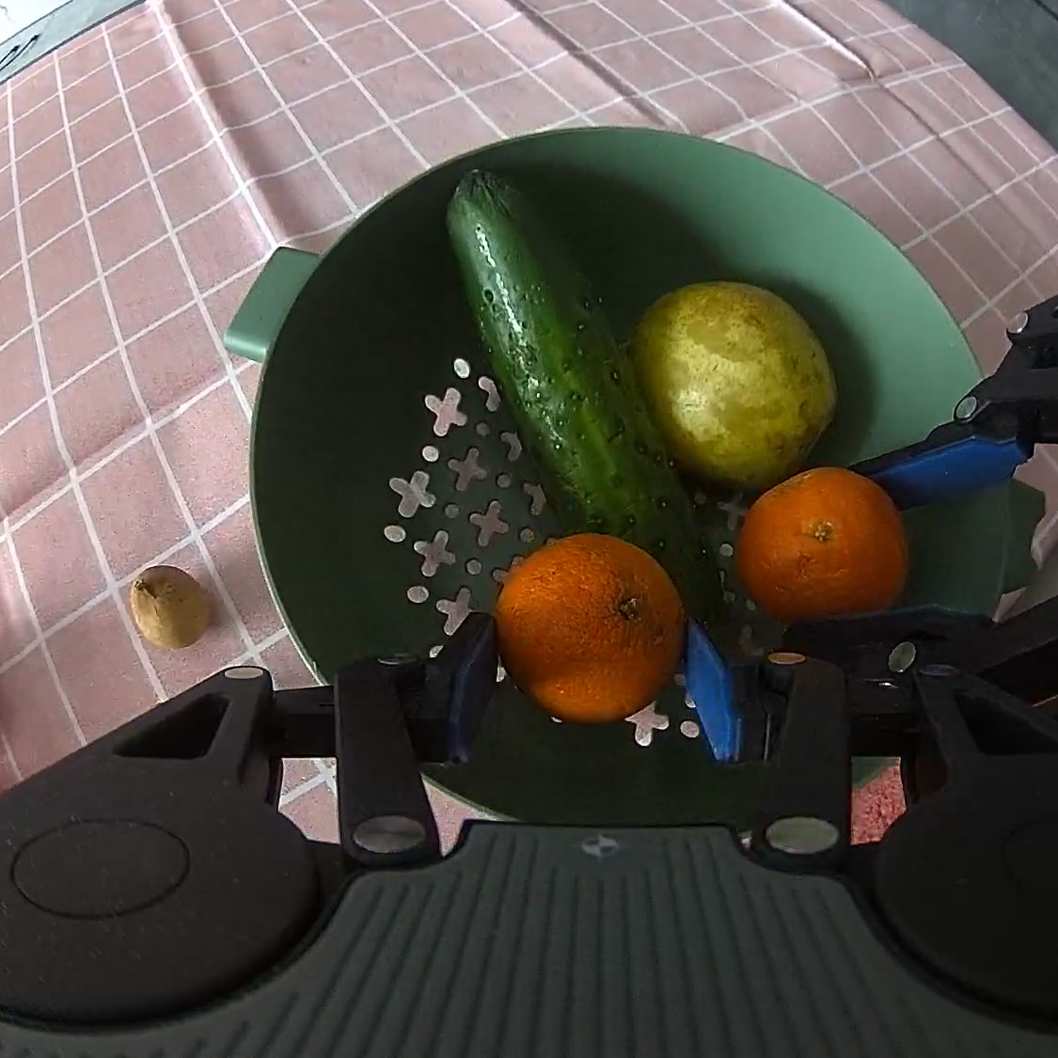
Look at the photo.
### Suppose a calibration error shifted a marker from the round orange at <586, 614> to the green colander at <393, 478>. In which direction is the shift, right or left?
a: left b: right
a: left

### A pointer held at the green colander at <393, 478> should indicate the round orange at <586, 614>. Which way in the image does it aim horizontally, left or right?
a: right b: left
a: right

